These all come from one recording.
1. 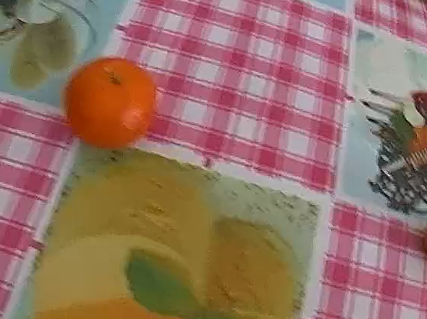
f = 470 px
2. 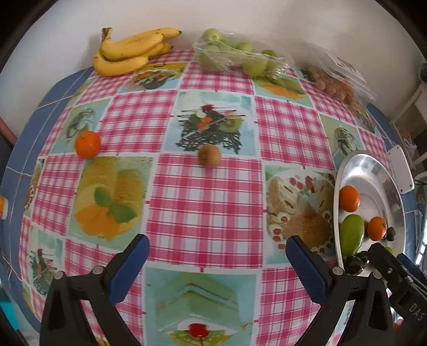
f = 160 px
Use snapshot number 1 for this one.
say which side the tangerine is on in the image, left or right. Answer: left
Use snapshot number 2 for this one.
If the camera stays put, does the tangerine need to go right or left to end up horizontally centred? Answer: left
